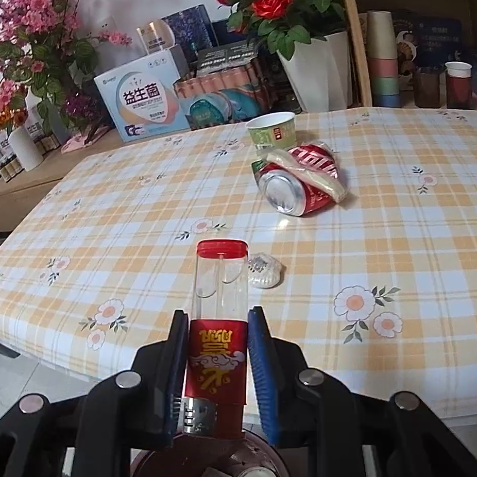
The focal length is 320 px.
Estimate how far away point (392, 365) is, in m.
0.212
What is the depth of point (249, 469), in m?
0.549
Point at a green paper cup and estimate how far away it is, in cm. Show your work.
Position in the image: (271, 131)
Edges: (250, 137), (295, 127)
Apparent size = sqrt((295 - 250)^2 + (137 - 127)^2) = 46 px
Physical size: about 7.4 cm
Depth = focal length * physical size / apparent size = 320 * 7.4 / 46 = 51.5 cm
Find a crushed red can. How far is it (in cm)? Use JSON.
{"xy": [300, 185], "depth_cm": 34.8}
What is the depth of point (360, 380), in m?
0.215
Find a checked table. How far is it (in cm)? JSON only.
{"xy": [449, 272], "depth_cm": 25.1}
